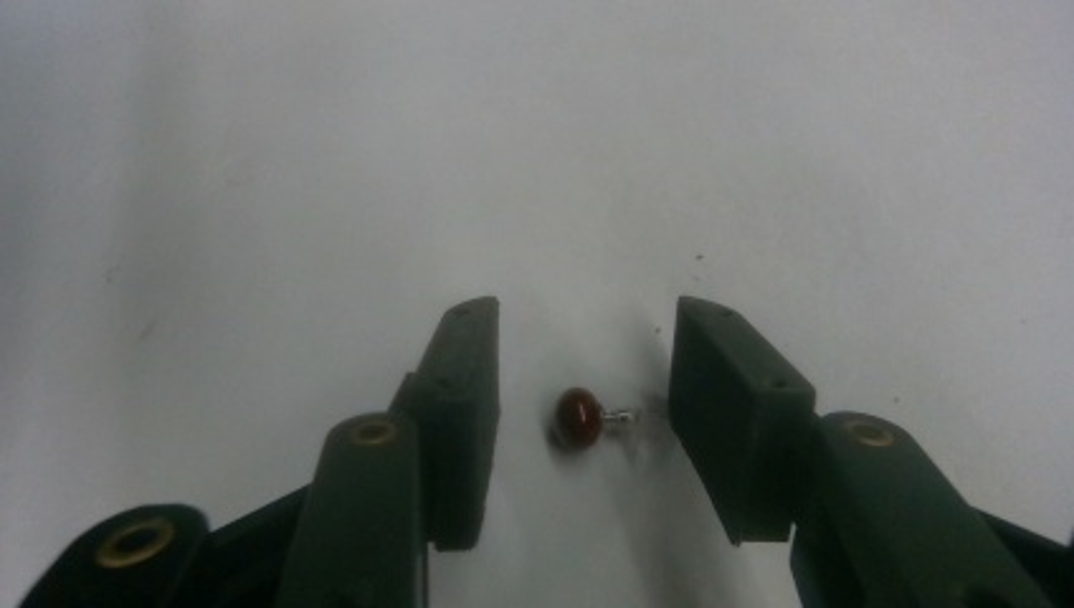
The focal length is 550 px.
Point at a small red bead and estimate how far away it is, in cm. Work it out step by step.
Pixel: (578, 424)
Edges: (578, 388), (578, 447)
Size in pixels = 447 - 388 = 59 px
True size: about 1.1 cm
Depth = focal length * true size / size in pixels = 550 * 1.1 / 59 = 10.3 cm
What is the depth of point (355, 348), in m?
0.118
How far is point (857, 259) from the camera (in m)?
0.127
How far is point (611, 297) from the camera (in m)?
0.123
